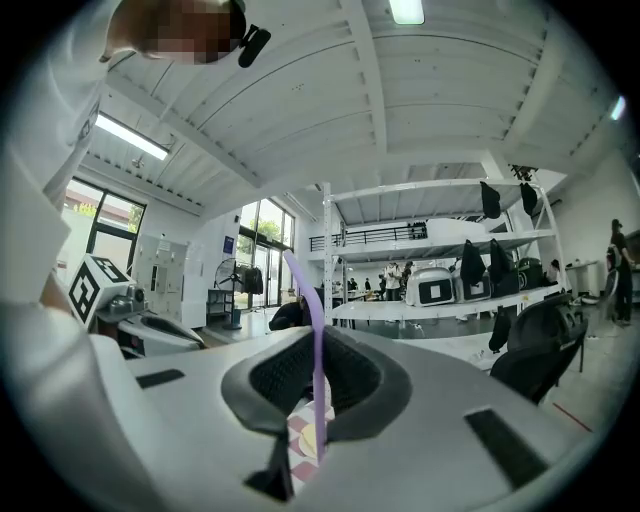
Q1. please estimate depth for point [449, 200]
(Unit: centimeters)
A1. It's about 98.9 centimeters away.

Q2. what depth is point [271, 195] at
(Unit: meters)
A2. Looks like 2.256 meters.

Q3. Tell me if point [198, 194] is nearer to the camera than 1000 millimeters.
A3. No.

